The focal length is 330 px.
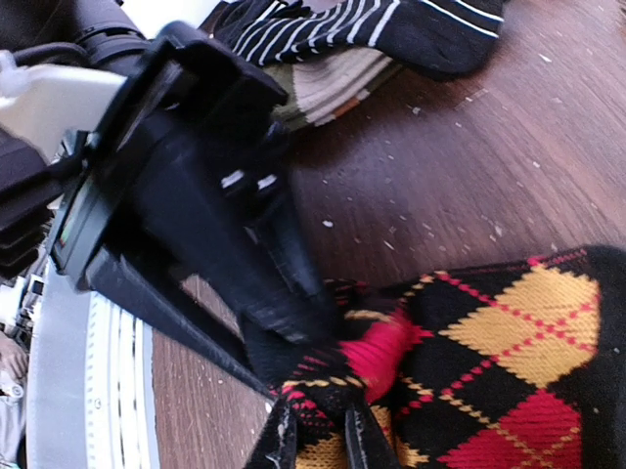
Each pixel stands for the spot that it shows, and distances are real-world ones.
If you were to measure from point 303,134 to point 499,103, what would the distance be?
105 mm

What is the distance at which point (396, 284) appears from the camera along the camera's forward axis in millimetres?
111

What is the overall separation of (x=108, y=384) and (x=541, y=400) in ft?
0.977

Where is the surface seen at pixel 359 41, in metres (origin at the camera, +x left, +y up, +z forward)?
(-0.020, 0.091, 0.139)

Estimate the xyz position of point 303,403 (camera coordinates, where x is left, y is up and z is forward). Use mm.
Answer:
(4, -44, 77)

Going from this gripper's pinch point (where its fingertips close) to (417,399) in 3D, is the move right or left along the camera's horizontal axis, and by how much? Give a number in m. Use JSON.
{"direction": "right", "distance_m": 0.029}

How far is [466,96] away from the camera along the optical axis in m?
0.133

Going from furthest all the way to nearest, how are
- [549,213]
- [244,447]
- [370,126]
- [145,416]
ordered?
[145,416], [370,126], [244,447], [549,213]

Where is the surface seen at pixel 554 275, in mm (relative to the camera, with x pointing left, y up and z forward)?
(-69, -12, 80)

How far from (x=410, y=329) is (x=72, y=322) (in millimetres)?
411

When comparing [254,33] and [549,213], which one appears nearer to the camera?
[549,213]

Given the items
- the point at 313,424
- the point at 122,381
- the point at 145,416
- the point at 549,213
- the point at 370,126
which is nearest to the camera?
the point at 313,424

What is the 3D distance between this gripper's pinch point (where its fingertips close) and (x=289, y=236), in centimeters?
5.8

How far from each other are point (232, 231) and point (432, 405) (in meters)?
0.077

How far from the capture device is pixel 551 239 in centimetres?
9.3

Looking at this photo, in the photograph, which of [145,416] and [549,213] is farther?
[145,416]

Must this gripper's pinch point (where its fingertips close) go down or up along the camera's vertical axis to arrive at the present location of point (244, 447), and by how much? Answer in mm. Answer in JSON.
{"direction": "down", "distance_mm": 47}

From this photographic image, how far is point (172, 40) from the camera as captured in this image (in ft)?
0.230

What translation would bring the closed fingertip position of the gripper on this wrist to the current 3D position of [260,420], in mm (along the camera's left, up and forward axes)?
(27, -30, 40)

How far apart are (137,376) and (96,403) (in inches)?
3.47

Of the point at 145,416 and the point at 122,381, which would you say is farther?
the point at 122,381

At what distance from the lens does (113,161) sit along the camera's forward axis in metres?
0.078

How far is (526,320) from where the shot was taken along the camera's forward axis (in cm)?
8.0

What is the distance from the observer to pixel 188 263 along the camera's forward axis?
0.082 metres

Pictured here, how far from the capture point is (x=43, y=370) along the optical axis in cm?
37.4

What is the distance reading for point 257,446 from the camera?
0.212ft

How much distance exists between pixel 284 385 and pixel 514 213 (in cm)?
9.5
